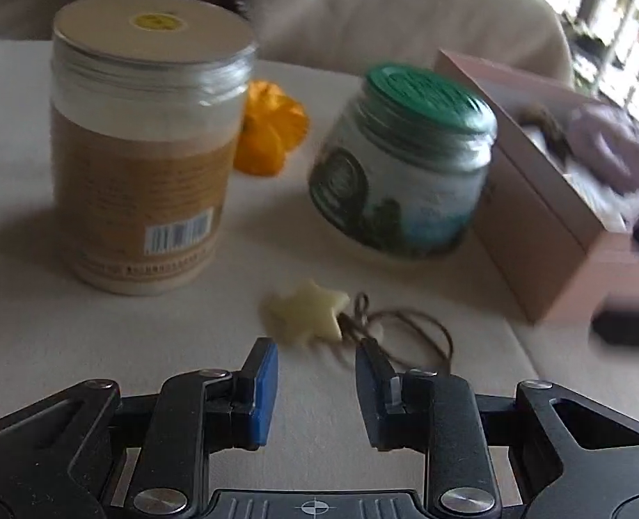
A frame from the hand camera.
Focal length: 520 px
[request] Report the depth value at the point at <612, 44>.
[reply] Close to 1794 mm.
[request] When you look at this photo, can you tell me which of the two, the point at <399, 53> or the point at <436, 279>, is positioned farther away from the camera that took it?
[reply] I'd go with the point at <399, 53>.
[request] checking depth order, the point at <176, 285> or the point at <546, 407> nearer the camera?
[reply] It looks like the point at <546, 407> is nearer.
